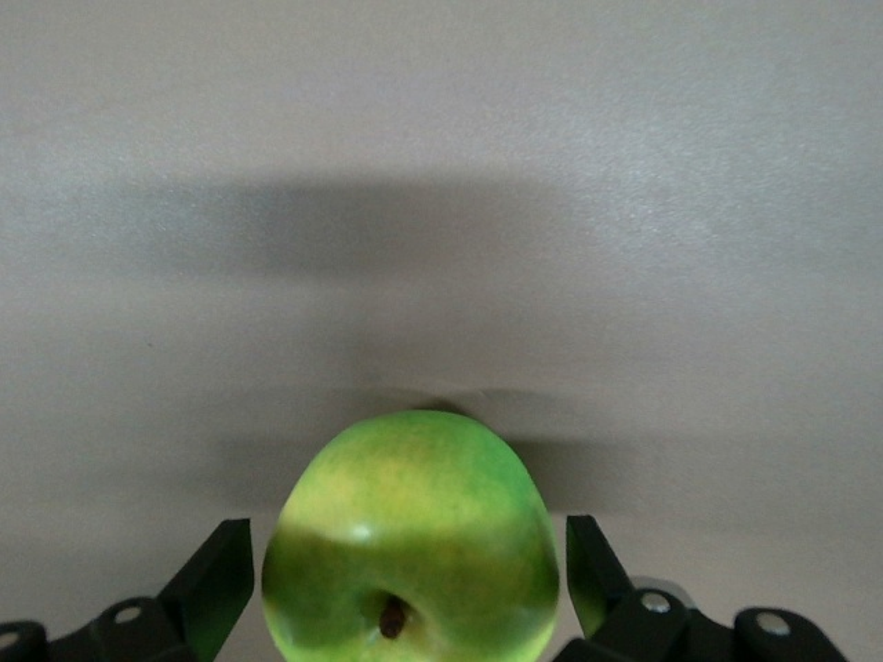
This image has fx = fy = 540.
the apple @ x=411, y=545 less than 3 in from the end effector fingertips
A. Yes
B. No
A
